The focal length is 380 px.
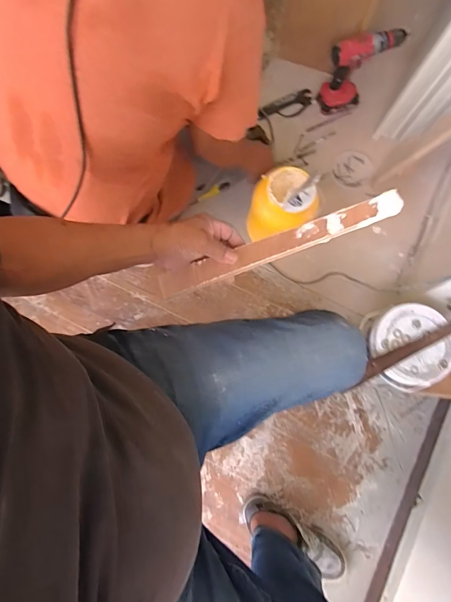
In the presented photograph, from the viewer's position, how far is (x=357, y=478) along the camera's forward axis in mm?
929

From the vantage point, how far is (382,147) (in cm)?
110.4

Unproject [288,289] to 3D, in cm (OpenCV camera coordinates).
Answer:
(17.2, -3.2, 103.6)

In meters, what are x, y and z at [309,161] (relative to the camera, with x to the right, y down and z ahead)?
(0.252, -0.414, 1.128)

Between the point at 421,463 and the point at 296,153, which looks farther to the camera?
the point at 296,153

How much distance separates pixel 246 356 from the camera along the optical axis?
1.695ft

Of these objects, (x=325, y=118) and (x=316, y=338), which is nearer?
(x=316, y=338)

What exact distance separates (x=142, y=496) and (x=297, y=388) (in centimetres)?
27.3

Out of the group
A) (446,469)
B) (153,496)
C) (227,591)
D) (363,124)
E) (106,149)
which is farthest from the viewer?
(363,124)

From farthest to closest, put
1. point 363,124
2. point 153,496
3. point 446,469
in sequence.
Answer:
point 363,124 → point 446,469 → point 153,496

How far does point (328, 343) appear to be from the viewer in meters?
0.521

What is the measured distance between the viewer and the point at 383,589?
830 millimetres

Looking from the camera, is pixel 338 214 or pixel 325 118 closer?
pixel 338 214

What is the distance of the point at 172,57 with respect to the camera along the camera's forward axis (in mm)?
496

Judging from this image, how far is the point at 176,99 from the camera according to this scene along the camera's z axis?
1.797ft

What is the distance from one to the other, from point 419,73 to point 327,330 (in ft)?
2.717

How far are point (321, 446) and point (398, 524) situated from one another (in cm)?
23.7

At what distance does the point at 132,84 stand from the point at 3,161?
335mm

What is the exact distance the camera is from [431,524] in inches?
32.43

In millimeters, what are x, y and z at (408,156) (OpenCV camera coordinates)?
(456, -359, 941)

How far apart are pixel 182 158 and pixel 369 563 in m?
1.007

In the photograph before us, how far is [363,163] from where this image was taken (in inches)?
43.58

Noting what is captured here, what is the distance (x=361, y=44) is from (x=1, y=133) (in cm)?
88.3
